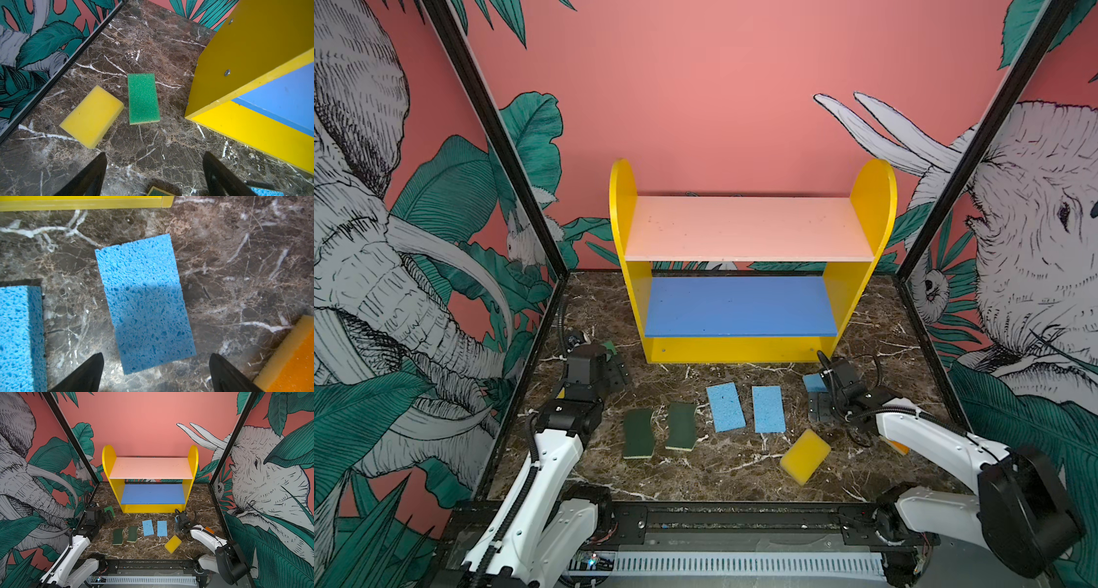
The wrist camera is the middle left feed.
> The gripper needs to line up with the blue sponge @ <144, 301>; what side-to-side move does that take in cm? Digits only. Use signs: + is right.
-1
> How far does the hand have to reach forward to get level with the blue sponge @ <144, 301> in cm? Digits only.
3
> I'm the arm. In my wrist camera, how far is the blue sponge @ <144, 301> above or below where I'm pointing in cm? Digits only. Use signs: + is down.
-4
